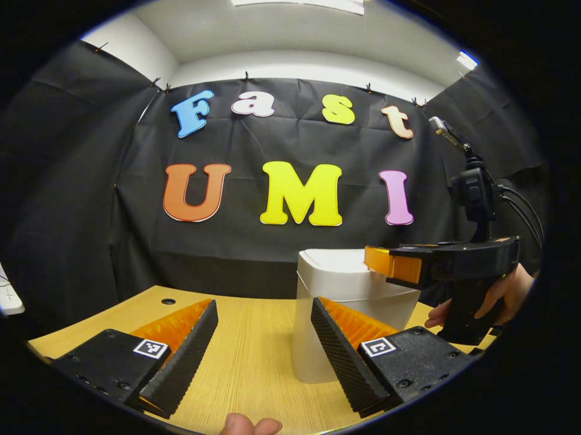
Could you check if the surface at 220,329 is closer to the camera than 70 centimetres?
yep
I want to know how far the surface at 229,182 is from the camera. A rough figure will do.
approximately 75 centimetres
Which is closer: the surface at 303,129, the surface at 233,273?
the surface at 233,273
